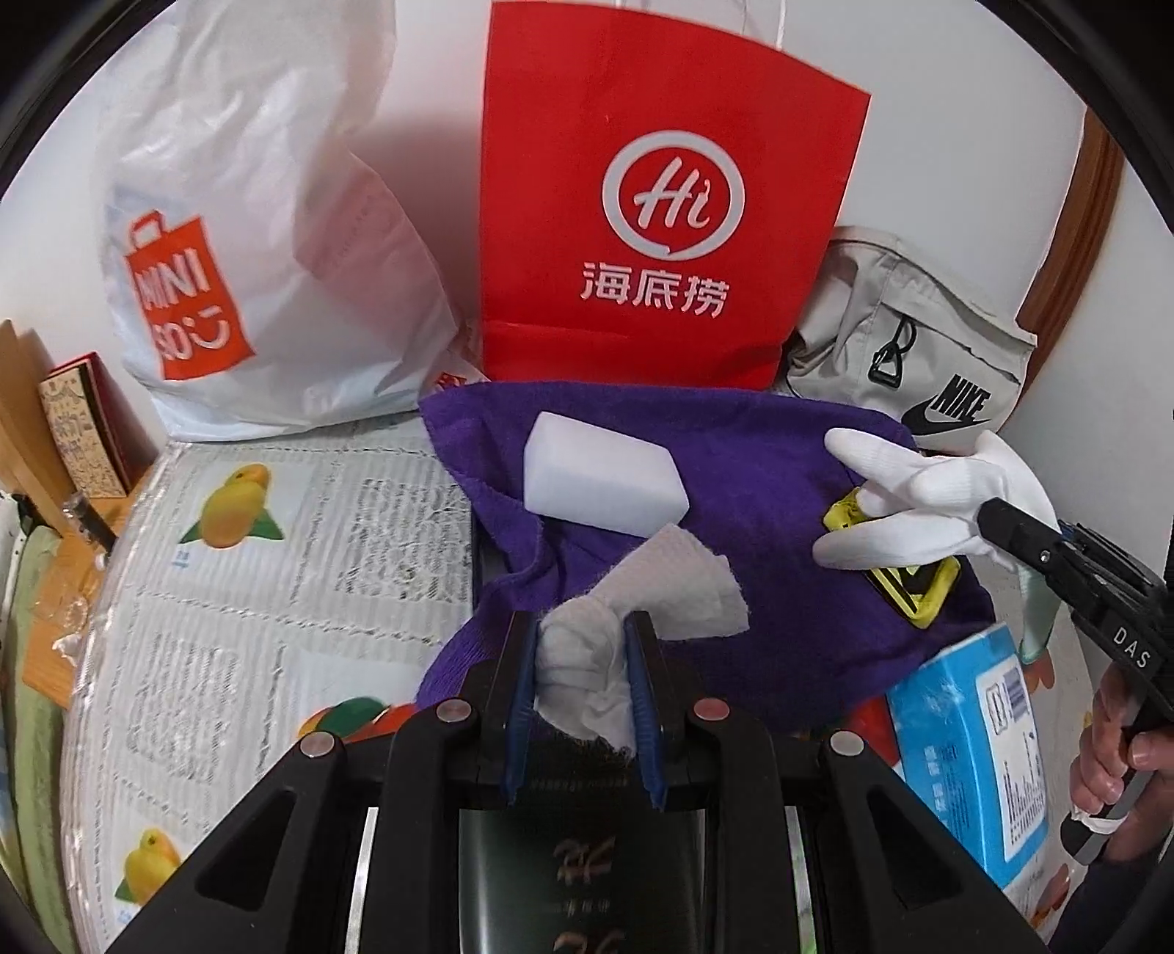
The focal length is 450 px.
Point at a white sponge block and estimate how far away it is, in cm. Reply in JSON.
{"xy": [606, 476], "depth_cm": 22.3}
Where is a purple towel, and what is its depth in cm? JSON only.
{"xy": [756, 469], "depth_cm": 30.0}
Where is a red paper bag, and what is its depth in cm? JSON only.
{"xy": [661, 197], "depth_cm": 21.3}
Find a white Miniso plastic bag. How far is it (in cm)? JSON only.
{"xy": [243, 241], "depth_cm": 13.3}
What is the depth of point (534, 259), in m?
0.248
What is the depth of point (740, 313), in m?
0.276
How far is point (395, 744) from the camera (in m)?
0.068
